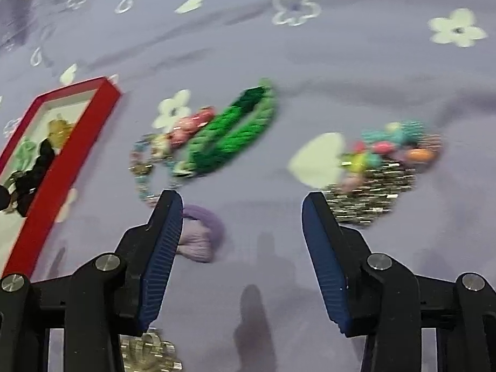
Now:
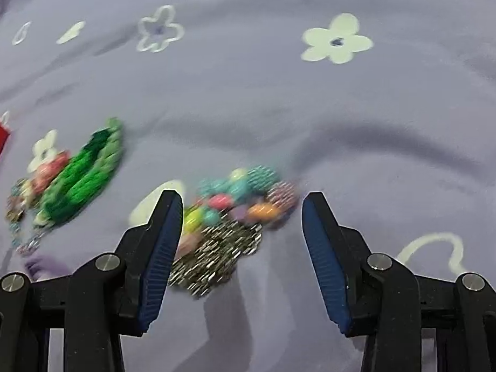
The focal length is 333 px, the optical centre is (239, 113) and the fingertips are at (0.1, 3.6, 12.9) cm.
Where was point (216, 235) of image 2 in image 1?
[379, 175]
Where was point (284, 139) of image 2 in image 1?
[428, 101]
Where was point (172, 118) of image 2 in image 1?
[326, 81]
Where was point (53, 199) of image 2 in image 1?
[201, 149]
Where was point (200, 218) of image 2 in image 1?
[365, 160]
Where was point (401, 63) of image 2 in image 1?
out of view
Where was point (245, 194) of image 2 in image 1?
[402, 142]
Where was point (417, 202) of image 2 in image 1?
out of view
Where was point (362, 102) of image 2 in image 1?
[484, 77]
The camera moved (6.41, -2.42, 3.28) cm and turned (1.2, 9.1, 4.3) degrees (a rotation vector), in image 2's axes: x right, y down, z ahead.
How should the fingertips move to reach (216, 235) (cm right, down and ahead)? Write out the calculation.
Match in image 1: (379, 175)
Lens distortion: too large to triangulate
Depth by eye ≈ 14.8 cm
Right of the camera ≈ -1.1 cm
Down from the camera ≈ 5.7 cm
Offset = (right, down, depth) - fingertips = (-1.1, 5.7, 14.8) - (0.1, 3.6, 12.9) = (-1.2, 2.1, 1.9) cm
Between the fingers? no
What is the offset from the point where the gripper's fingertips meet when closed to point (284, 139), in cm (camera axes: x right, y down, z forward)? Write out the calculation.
Match in image 1: (428, 101)
Lens distortion: too large to triangulate
Depth by eye ≈ 16.5 cm
Right of the camera = (x - centre x) × depth / focal length = (284 - 239) × 16.5 / 333 = 2.2 cm
Down from the camera = (y - centre y) × depth / focal length = (139 - 113) × 16.5 / 333 = 1.3 cm
Offset = (right, down, depth) - fingertips = (2.2, 1.3, 16.5) - (0.1, 3.6, 12.9) = (2.1, -2.3, 3.6) cm
Between the fingers? no
